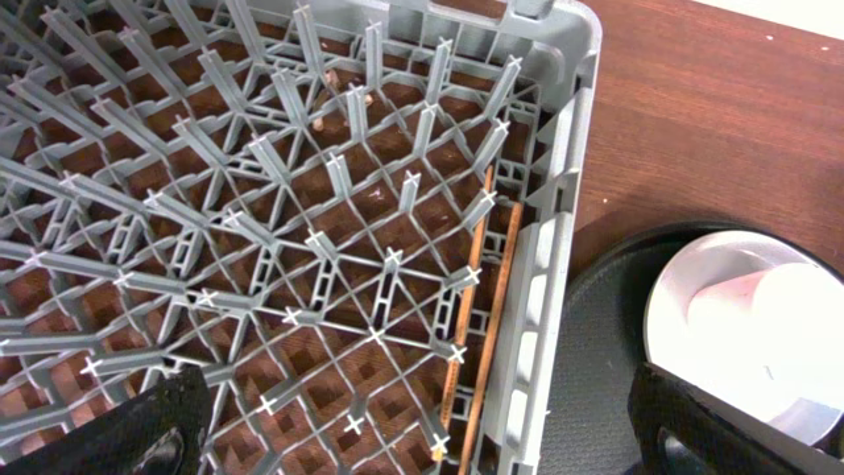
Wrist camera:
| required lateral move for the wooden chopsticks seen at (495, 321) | right |
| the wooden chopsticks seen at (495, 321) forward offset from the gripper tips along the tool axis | 211 millimetres |
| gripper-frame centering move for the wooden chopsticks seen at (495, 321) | right by 59 millimetres; down by 140 millimetres |
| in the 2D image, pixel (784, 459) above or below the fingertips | below |
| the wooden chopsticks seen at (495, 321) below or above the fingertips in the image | above |
